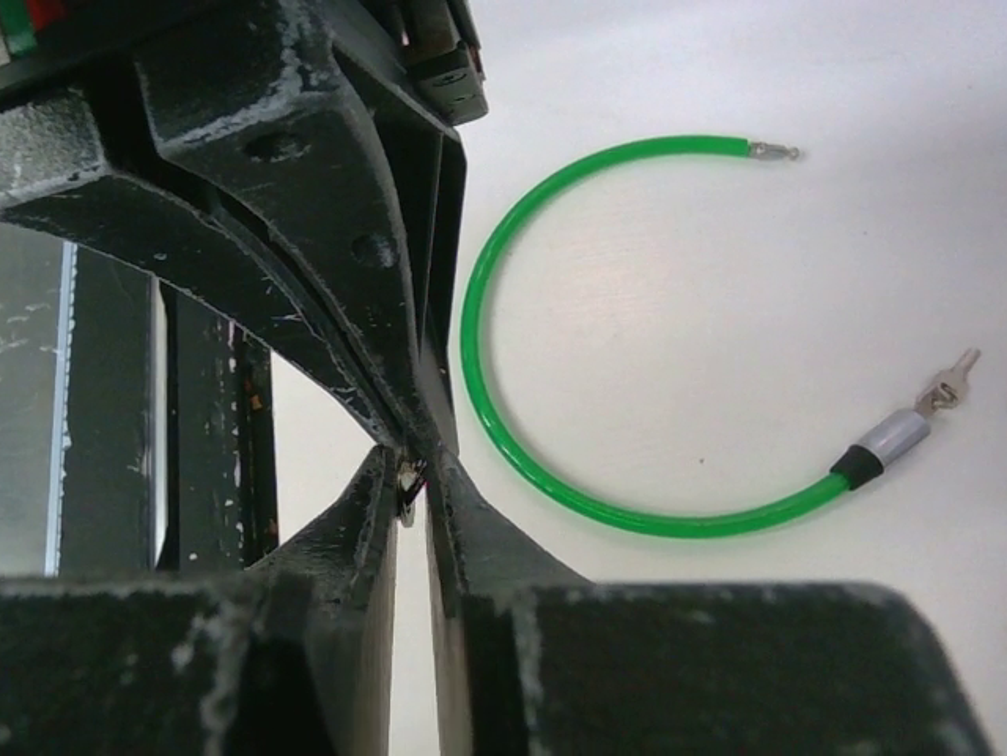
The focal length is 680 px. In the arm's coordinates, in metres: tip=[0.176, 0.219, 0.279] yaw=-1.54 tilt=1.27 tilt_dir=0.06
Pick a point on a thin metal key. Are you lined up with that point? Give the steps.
Thin metal key: at (947, 389)
Going straight down, the gripper lands at: (413, 468)
Offset right in the picture ≈ 0.299 m
Offset up in the picture ≈ 0.106 m
Picture right, in the arm's axes = (cos(yaw), sin(yaw)) = (cos(-1.54), sin(-1.54)) = (0.031, -1.000)
Picture up, in the arm's axes = (-sin(yaw), cos(yaw)) = (1.000, 0.031)
Move = offset right * picture right + offset up * picture up = 0.299 * (0.031, -1.000) + 0.106 * (1.000, 0.031) = (0.115, -0.296) m
New position = tip + move = (0.176, 0.219) + (0.115, -0.296) = (0.291, -0.077) m
Length of the move = sqrt(0.115^2 + (-0.296)^2) = 0.318 m
Lined up (within 0.02 m)? 0.318 >= 0.02, so no
